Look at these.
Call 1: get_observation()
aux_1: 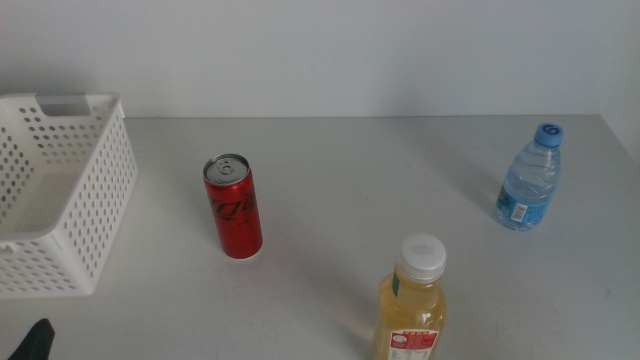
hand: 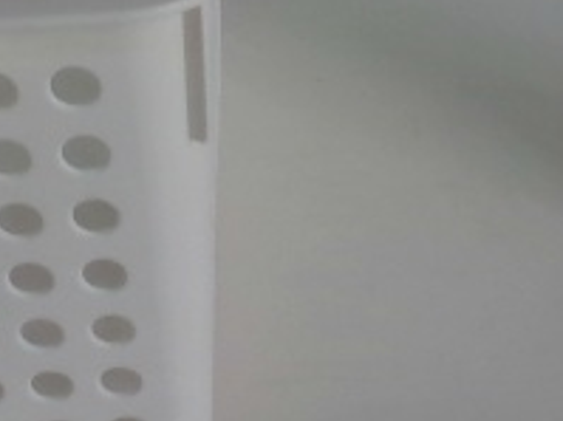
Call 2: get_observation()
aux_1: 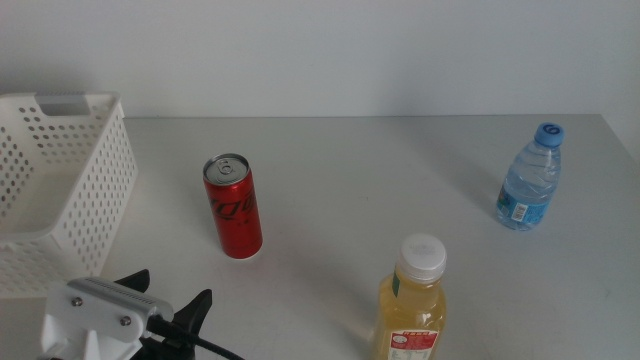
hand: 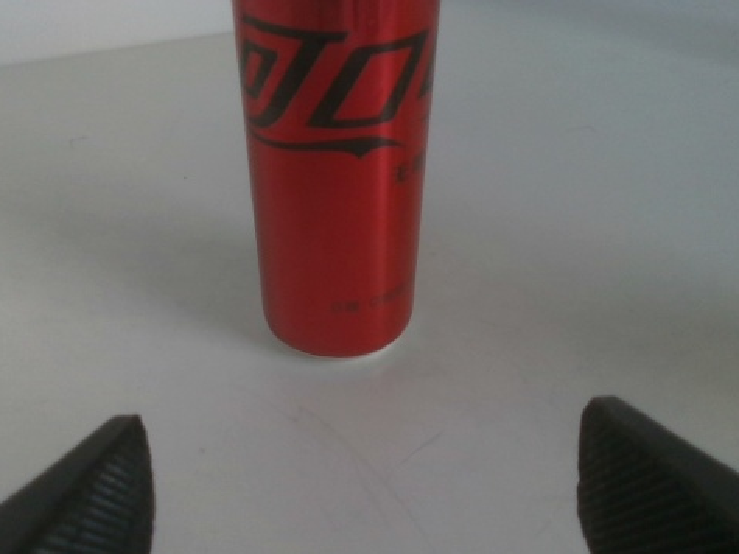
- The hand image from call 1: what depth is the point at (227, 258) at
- 38 centimetres
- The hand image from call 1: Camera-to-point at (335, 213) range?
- 39 centimetres
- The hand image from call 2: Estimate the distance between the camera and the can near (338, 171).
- 19 centimetres
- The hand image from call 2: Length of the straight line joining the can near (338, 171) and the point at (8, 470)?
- 14 centimetres
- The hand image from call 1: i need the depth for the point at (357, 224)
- 39 centimetres
